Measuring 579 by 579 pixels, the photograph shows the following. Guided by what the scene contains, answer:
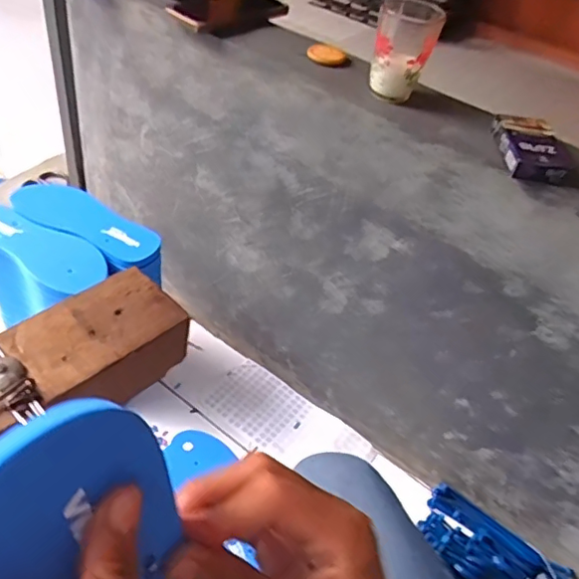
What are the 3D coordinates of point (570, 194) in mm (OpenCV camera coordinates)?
(263, -89, 539)

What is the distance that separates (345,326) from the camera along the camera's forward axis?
2.653 feet

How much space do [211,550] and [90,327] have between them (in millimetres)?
137

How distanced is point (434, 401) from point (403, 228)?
25.6 cm

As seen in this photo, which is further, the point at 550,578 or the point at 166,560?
the point at 550,578

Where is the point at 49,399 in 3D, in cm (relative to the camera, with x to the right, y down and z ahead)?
(-11.6, 5.3, 26.6)

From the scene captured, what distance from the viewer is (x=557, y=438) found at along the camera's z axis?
679 millimetres

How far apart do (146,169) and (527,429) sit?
2.192ft

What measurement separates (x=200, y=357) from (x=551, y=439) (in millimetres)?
557

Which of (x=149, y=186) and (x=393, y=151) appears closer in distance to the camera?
(x=393, y=151)

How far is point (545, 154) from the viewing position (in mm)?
541

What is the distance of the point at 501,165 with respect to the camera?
548mm

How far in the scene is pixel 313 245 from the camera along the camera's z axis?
765 millimetres

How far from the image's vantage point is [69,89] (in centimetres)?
95.5

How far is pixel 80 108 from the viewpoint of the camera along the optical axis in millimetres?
928

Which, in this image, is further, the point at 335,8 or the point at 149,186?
the point at 335,8

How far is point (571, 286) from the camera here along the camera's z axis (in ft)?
1.875

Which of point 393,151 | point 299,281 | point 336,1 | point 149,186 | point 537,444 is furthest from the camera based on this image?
point 336,1

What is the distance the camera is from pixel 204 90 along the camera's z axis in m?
0.738

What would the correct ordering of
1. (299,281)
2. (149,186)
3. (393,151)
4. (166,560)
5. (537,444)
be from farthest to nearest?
(149,186) → (299,281) → (537,444) → (393,151) → (166,560)

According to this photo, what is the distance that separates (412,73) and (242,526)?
513 millimetres

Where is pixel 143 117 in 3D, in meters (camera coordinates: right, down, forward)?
(-0.224, -0.264, 0.848)

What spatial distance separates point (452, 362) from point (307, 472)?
0.245 metres
